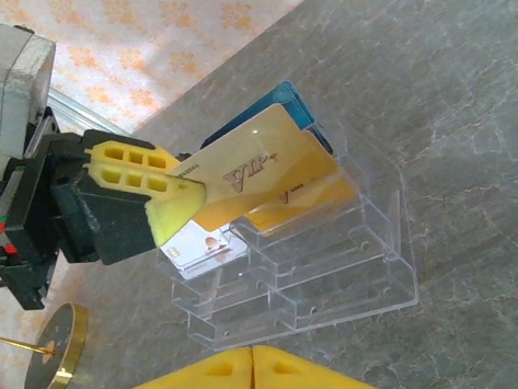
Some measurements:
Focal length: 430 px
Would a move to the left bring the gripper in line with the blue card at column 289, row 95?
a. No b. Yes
a
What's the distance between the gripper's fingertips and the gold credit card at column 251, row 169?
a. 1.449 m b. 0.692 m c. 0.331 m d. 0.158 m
d
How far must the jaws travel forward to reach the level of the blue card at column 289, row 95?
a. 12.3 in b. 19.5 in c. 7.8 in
c
